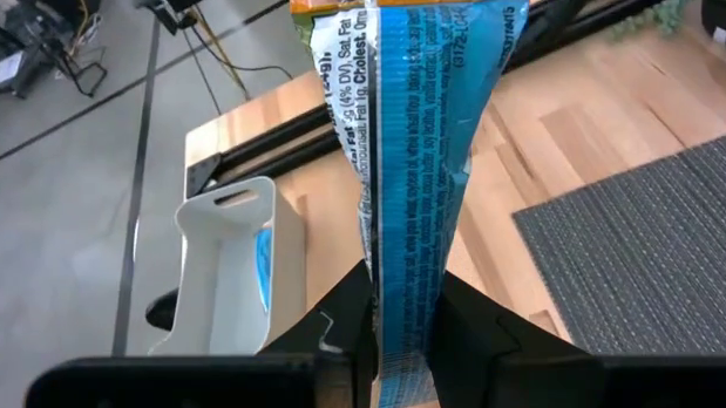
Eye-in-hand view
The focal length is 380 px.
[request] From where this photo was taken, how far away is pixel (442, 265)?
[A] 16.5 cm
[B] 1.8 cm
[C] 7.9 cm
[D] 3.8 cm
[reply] [C]
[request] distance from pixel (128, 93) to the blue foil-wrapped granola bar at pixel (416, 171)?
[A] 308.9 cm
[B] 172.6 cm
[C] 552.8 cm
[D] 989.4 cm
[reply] [A]
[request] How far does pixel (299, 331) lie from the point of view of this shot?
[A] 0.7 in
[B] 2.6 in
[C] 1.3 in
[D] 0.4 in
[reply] [B]
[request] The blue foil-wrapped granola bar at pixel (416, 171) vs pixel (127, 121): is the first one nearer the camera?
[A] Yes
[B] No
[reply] [A]
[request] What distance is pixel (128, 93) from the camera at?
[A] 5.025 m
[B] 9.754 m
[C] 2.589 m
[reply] [C]
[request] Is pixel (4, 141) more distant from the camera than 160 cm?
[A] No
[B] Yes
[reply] [B]
